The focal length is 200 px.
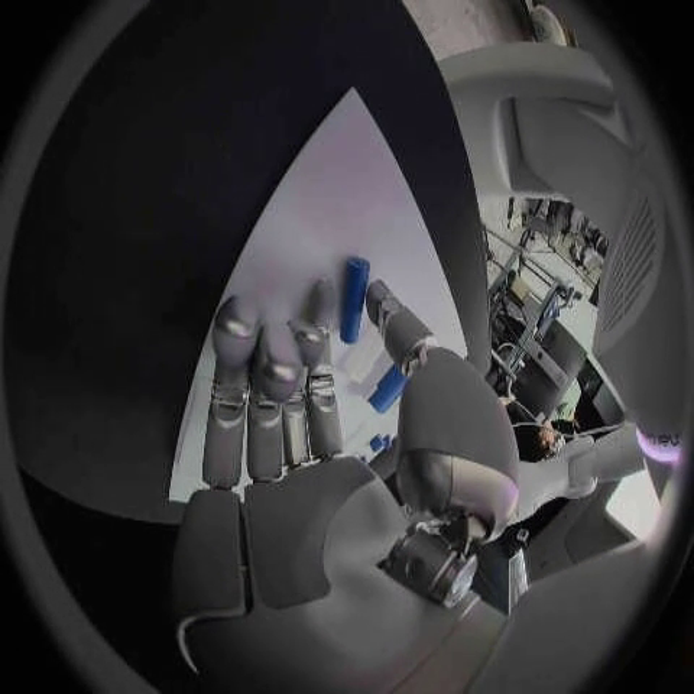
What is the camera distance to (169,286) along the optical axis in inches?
3.23

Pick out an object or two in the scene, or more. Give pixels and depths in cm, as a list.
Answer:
- short blue peg (388,388): 18.3 cm

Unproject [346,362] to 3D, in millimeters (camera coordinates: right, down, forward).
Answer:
(4, 12, 176)

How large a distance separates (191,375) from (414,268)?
7.33 inches

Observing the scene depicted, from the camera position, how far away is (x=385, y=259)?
134mm

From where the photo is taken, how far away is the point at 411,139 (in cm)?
9.3

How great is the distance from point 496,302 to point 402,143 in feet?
4.73

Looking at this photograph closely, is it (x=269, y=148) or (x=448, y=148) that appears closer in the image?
(x=269, y=148)

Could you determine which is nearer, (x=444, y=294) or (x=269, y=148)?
(x=269, y=148)

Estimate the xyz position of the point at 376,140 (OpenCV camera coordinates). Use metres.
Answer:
(0.020, -0.093, 0.086)

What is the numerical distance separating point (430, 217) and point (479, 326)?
0.813 feet

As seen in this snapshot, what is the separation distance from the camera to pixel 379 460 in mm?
467

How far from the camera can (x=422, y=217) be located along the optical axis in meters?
0.13

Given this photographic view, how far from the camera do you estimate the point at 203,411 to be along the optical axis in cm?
13.1

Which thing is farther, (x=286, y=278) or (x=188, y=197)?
(x=286, y=278)

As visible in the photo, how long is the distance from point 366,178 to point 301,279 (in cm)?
6.3

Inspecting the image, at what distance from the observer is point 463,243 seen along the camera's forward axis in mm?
165

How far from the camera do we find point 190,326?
0.324ft
